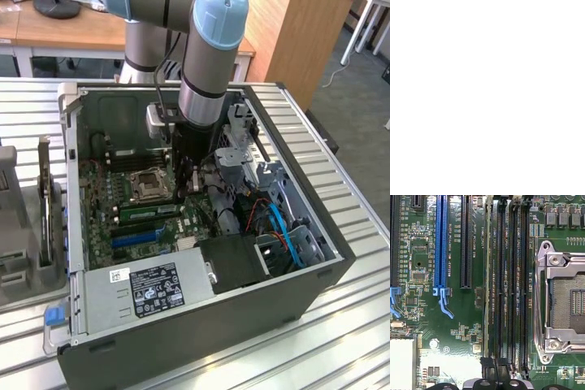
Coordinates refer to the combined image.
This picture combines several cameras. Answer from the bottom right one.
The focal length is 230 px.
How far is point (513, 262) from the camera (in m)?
0.19
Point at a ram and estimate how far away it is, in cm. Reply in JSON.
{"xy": [488, 278], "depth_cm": 18.9}
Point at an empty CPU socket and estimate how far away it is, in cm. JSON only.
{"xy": [581, 297], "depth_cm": 19.1}
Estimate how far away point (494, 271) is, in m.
0.19
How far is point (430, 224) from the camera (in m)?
0.19
